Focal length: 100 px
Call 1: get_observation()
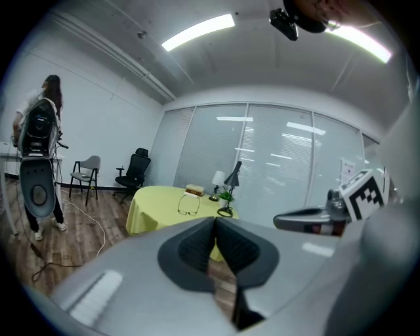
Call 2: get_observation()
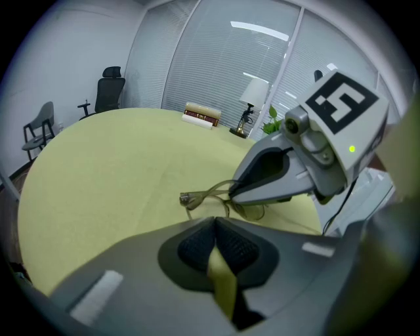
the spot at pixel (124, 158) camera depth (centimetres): 15
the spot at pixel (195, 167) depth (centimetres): 20
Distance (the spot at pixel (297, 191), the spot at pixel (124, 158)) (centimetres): 26
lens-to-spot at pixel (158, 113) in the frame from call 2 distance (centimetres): 49
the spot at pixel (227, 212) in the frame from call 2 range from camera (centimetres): 13
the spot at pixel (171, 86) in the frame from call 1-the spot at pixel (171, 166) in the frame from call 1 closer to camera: spot at pixel (171, 166) in the frame from call 1
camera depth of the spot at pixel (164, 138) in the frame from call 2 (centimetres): 26
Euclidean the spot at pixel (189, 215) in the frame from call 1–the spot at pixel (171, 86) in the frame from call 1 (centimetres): 339
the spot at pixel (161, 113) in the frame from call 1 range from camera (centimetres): 253
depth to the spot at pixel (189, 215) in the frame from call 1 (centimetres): 64
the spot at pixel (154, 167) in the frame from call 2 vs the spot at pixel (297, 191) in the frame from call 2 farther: spot at pixel (154, 167) in the frame from call 2
